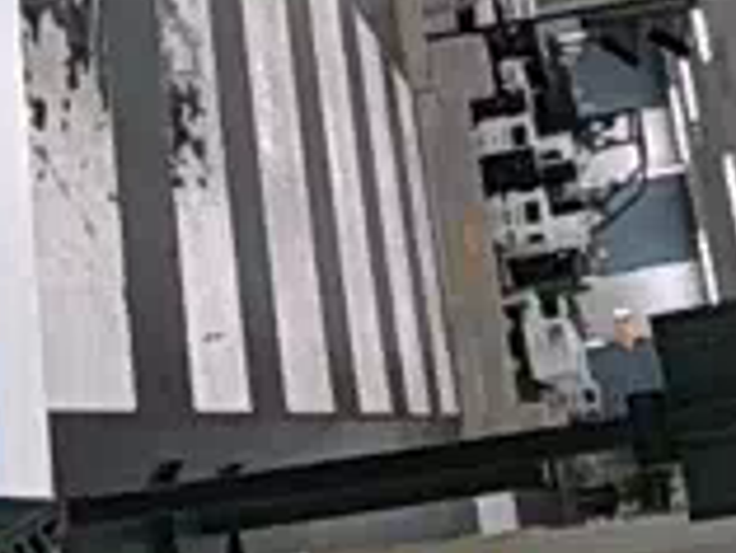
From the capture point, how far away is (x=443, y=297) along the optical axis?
6.972 m

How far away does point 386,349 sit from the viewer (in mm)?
4937

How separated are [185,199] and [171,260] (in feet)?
0.771

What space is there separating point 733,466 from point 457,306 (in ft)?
19.185

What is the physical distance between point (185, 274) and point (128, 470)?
2.124 ft

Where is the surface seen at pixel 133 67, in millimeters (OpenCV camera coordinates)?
(-609, -548, 2673)

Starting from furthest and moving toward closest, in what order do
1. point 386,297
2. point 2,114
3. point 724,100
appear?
point 724,100 > point 386,297 > point 2,114

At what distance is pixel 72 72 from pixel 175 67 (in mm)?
639

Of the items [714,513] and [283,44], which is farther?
[283,44]

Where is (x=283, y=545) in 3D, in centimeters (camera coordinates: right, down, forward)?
(-25.4, 82.2, 317.0)

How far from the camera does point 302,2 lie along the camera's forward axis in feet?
14.663

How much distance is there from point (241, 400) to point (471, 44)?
4916mm

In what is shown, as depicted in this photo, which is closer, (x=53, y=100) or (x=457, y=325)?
(x=53, y=100)

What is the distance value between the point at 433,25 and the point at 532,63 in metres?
1.251

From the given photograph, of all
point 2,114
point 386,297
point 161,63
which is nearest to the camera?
point 2,114

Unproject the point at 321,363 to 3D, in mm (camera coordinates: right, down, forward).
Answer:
(-171, 322, 3869)

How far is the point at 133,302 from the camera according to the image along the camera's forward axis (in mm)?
2467

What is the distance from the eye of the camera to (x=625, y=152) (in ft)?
28.419

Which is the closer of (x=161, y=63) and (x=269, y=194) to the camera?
(x=161, y=63)

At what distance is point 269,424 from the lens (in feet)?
10.646

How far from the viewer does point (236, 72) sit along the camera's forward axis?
3.474 m

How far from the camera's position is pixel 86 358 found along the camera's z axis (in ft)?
7.267

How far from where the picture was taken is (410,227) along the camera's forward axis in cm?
612.6
